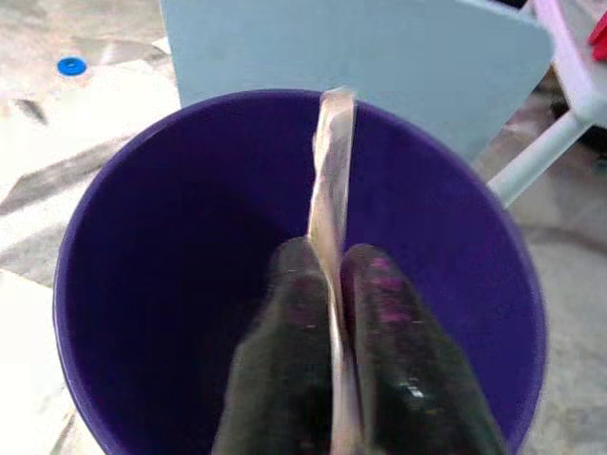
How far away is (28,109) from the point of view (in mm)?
980

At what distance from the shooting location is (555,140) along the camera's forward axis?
0.721m

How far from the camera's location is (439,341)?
0.061m

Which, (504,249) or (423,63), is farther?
(423,63)

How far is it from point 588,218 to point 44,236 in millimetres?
1372

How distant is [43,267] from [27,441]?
0.311 m

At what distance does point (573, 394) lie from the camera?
0.806 m

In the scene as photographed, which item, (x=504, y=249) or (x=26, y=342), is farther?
(x=26, y=342)

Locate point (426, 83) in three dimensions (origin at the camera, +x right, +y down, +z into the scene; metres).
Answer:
(0.119, -0.138, 0.379)

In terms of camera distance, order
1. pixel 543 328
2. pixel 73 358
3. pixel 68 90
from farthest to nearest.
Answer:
pixel 68 90 → pixel 543 328 → pixel 73 358

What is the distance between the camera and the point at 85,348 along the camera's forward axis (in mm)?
178

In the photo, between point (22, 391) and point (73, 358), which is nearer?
point (73, 358)

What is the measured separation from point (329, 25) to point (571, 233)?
1.006 meters

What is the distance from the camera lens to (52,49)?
110.6cm

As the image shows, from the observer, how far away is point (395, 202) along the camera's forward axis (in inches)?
13.23

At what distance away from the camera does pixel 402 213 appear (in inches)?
13.31

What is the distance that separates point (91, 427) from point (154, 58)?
1.212 metres

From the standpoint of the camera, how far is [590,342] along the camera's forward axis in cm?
87.6

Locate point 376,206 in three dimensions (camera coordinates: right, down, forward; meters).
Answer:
(0.064, -0.017, 0.351)

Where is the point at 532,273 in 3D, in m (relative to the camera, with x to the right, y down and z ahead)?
(0.147, 0.032, 0.249)

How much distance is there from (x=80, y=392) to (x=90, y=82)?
3.700ft

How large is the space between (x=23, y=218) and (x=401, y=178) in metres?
0.846

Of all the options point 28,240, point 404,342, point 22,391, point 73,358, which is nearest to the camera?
point 404,342
